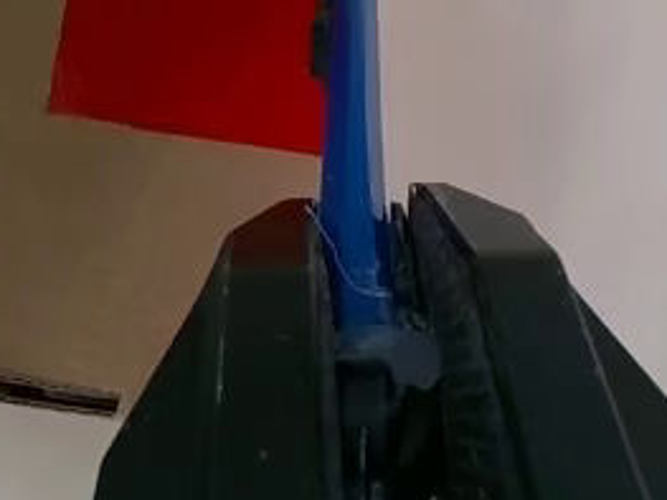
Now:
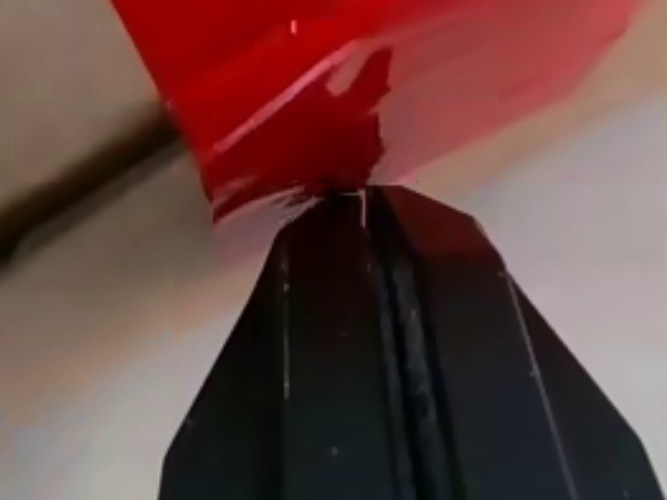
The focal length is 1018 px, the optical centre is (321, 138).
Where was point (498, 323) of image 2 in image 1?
on the gripper
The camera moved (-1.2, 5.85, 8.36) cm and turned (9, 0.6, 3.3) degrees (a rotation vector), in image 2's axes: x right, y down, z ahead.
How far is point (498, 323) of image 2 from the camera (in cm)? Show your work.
Same point in image 1: it moves with the camera, so can't triangulate
Depth by eye ~ 7.0 cm
